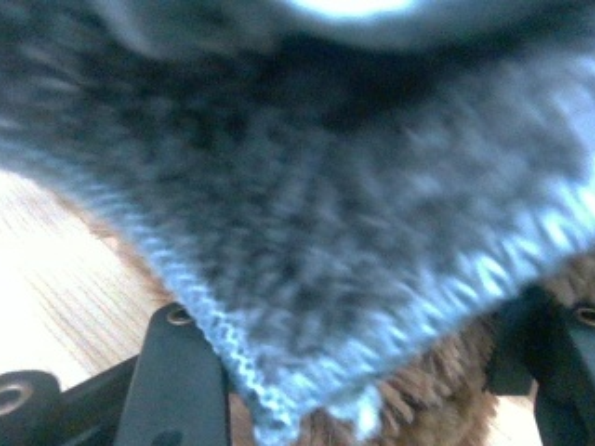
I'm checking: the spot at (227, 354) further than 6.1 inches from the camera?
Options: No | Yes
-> No
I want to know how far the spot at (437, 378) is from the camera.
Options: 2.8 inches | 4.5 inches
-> 2.8 inches
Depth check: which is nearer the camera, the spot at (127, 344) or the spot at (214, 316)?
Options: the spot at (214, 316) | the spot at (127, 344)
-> the spot at (214, 316)
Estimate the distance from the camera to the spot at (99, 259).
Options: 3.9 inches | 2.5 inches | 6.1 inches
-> 6.1 inches
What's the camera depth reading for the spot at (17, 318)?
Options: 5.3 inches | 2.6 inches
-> 5.3 inches
